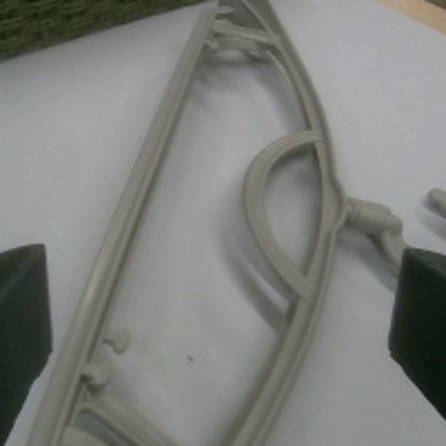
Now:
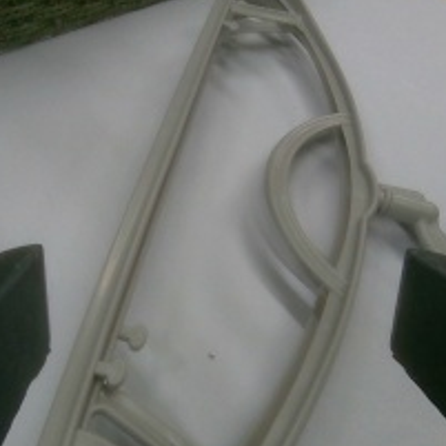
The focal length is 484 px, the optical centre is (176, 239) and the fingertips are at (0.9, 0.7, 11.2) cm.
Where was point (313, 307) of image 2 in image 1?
[285, 313]
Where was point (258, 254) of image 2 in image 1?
[235, 263]
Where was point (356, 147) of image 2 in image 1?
[327, 163]
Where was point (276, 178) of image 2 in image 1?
[252, 191]
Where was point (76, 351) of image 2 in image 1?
[64, 353]
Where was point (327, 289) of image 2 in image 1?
[298, 296]
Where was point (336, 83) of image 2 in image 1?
[310, 101]
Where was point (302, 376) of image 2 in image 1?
[274, 377]
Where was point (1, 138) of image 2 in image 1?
out of view
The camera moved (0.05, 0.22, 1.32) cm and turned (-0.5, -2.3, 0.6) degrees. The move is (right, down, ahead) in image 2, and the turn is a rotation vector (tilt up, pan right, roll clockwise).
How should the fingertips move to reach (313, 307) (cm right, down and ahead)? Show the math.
Match in image 1: (285, 313)
Lens distortion: small
Corrected for the turn = (285, 313) rotated by (0.5, 2.3, -0.6) degrees = (306, 308)
Shift in x = 306 − 313 = -7 px, too small to triangulate
Estimated depth ≈ 21.0 cm
Right of the camera = (x − centre x) × depth / focal length = (313 − 176) × 21.0 / 484 = 5.9 cm
Down from the camera = (y − centre y) × depth / focal length = (307 − 239) × 21.0 / 484 = 3.0 cm
Offset = (right, down, depth) − fingertips = (5.9, 3.0, 21.0) − (0.9, 0.7, 11.2) = (5.0, 2.3, 9.8) cm
Is that point where the fingertips would close? no
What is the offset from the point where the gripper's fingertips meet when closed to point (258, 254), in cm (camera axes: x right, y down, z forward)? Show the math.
Match in image 1: (235, 263)
Lens distortion: small
Corrected for the turn = (235, 263) rotated by (0.5, 2.3, -0.6) degrees = (255, 258)
Shift in y = 258 − 254 = 4 px, too small to triangulate
Estimated depth ≈ 22.8 cm
Right of the camera = (x − centre x) × depth / focal length = (258 − 176) × 22.8 / 484 = 3.9 cm
Down from the camera = (y − centre y) × depth / focal length = (254 − 239) × 22.8 / 484 = 0.7 cm
Offset = (right, down, depth) − fingertips = (3.9, 0.7, 22.8) − (0.9, 0.7, 11.2) = (3.0, 0.0, 11.6) cm
Is that point where the fingertips would close? no
